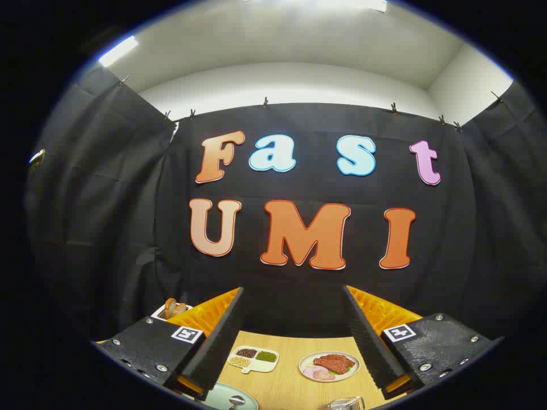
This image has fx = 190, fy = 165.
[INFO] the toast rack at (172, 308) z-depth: 18.5 inches
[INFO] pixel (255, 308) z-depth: 28.9 inches
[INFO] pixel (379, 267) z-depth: 24.9 inches
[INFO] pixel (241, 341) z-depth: 21.9 inches
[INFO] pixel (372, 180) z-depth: 27.9 inches
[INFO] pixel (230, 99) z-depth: 40.8 inches
